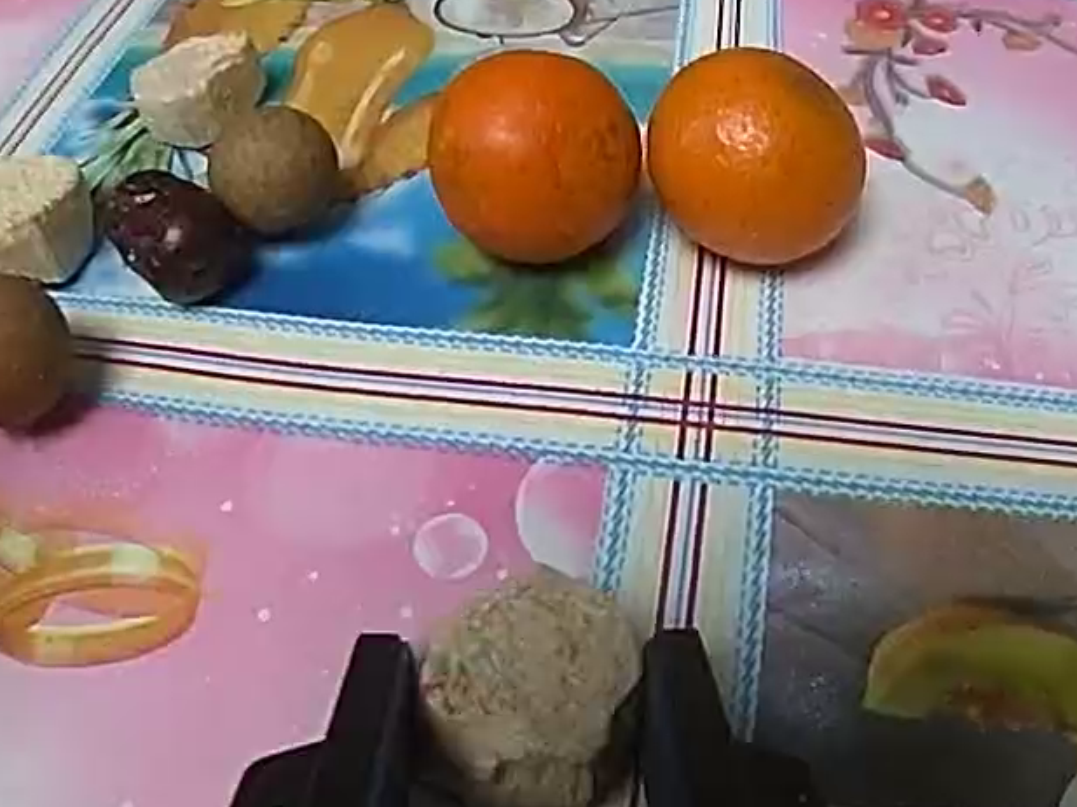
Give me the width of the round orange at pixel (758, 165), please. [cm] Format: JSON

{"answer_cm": 3}

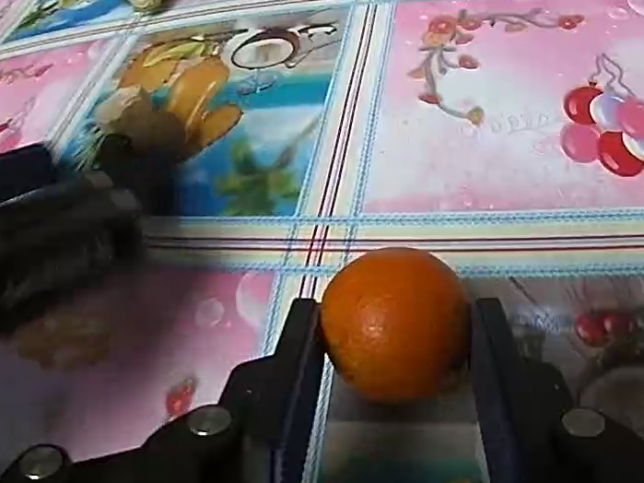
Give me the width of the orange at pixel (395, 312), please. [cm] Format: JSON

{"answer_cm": 3}

